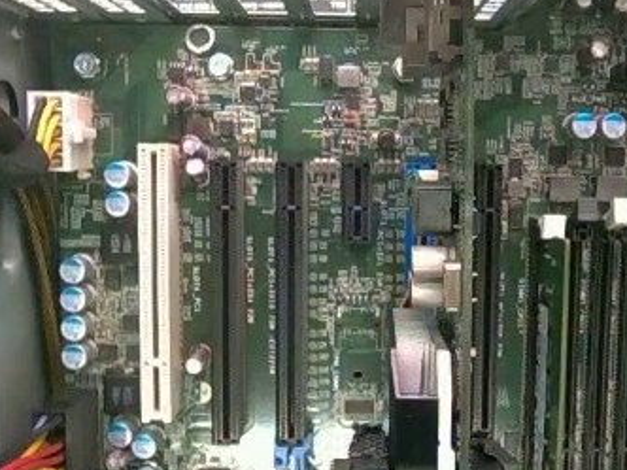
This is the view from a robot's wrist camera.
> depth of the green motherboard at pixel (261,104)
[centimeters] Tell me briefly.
23.9 centimeters, roughly.
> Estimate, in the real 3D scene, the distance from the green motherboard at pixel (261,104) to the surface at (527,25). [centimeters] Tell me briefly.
Around 8.8 centimeters, point to point.
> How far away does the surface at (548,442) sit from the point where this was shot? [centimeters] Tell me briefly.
The depth is 24.0 centimeters.
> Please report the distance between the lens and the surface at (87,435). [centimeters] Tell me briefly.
Its depth is about 23.7 centimeters.
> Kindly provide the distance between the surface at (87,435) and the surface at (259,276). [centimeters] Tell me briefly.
7.1 centimeters or so.
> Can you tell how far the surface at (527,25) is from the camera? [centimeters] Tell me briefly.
Somewhere near 23.0 centimeters.
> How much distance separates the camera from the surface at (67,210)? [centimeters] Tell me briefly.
Around 24.5 centimeters.
